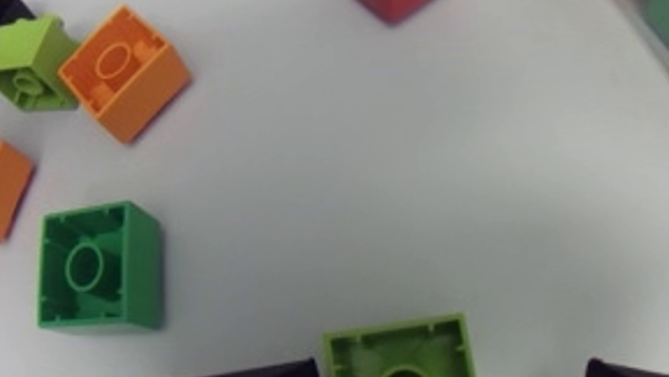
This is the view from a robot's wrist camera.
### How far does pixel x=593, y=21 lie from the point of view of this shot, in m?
roughly 0.157 meters

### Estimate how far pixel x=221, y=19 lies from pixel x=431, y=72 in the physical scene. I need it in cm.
roughly 7.8 centimeters

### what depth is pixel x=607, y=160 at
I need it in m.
roughly 0.139 meters

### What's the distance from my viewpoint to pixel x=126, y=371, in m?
roughly 0.139 meters

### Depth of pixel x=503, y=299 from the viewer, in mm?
roughly 130 millimeters

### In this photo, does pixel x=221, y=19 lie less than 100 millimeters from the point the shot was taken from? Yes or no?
no

